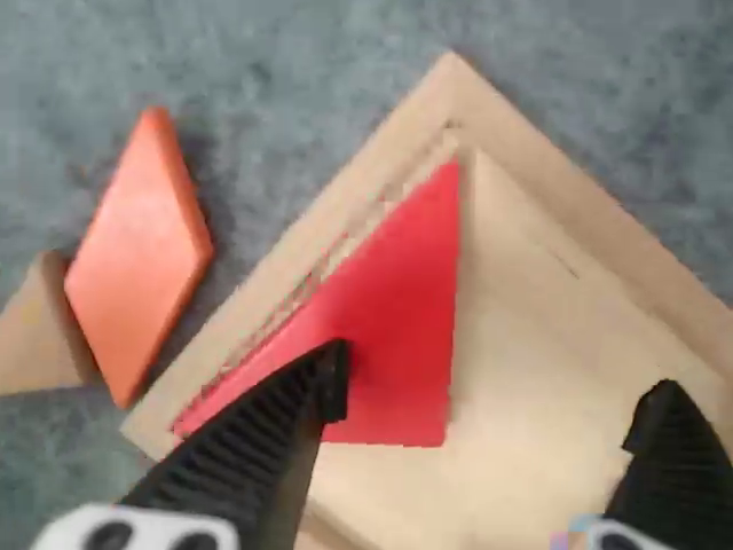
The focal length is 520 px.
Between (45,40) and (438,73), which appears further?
(45,40)

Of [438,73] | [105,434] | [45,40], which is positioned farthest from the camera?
[105,434]

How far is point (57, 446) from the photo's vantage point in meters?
0.160

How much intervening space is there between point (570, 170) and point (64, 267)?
138 millimetres

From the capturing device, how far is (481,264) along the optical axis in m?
0.133

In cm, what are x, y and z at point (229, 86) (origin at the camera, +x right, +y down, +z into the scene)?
(-3.5, -4.9, 14.1)

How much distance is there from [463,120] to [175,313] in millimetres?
91

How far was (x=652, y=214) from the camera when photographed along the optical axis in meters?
0.128

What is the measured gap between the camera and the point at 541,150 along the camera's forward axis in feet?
0.391

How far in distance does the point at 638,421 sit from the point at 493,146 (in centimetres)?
6.5

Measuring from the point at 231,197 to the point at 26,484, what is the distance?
11.4 cm

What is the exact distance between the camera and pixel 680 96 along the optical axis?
0.392 ft

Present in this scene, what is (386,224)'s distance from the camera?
0.425 feet

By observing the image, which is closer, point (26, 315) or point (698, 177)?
point (698, 177)

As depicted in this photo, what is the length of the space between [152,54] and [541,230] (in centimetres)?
11.1

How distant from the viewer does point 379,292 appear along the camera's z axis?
0.134 meters

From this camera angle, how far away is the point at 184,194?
13.3 centimetres

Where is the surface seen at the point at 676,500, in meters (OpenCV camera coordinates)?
(0.049, 0.036, 0.080)

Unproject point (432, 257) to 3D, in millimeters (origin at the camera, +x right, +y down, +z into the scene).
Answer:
(18, -3, 130)

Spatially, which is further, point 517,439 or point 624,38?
point 517,439

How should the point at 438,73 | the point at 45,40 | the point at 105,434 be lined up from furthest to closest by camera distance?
the point at 105,434 → the point at 45,40 → the point at 438,73

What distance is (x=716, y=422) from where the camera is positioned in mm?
134

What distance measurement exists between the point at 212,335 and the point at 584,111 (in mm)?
113
